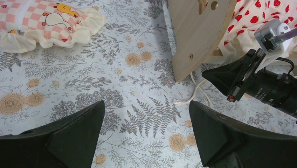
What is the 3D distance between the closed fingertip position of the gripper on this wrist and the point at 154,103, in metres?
0.231

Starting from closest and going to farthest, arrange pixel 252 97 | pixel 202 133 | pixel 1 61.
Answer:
pixel 202 133
pixel 1 61
pixel 252 97

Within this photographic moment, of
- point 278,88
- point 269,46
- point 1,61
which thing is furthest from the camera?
point 1,61

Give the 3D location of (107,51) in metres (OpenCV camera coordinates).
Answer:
(-0.110, -0.090, 0.398)

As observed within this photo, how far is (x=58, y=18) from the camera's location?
32.3cm

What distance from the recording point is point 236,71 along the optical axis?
0.945 ft

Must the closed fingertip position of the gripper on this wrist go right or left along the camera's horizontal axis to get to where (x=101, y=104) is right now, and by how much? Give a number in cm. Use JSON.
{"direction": "left", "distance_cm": 4.2}

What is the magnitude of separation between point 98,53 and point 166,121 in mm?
247

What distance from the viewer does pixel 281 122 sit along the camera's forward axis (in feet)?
1.491

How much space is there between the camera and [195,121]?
0.422ft

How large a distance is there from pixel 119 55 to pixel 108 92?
0.105 meters

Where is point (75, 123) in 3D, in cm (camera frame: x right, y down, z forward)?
(-4.5, 2.3, 9.1)

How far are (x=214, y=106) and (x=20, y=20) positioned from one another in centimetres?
49.1

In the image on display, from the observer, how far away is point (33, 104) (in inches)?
12.29

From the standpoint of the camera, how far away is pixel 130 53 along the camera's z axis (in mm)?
413

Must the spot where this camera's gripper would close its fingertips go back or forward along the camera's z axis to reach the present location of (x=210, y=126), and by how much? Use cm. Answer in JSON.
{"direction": "back", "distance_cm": 5.0}

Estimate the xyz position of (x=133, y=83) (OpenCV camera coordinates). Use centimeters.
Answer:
(-3.9, -0.6, 38.4)

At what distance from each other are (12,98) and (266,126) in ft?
2.122

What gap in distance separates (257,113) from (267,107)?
0.167 ft

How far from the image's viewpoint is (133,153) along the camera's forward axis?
32.6 centimetres

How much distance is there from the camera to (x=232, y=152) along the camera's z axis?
0.073 m

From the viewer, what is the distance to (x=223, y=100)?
43.3 centimetres

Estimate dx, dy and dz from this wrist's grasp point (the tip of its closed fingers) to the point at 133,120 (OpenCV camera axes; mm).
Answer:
(-34, 63, 201)

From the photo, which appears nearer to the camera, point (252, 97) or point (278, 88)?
point (278, 88)

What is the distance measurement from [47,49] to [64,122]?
1.156 feet

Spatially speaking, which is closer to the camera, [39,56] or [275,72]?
[39,56]

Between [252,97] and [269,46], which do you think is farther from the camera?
[252,97]
